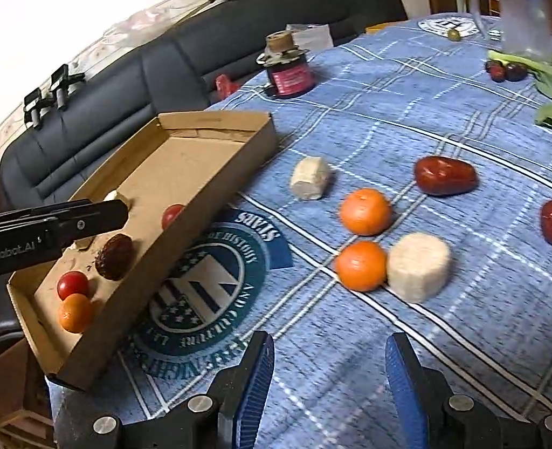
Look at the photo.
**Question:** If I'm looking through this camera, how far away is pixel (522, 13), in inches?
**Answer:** ~10.8in

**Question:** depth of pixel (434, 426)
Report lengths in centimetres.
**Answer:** ~5.7cm

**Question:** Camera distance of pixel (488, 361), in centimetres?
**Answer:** ~13.5cm

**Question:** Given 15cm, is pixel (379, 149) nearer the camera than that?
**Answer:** No

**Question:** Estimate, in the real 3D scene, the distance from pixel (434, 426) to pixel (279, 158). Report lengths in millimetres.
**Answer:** ~291mm

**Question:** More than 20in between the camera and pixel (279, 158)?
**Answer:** No

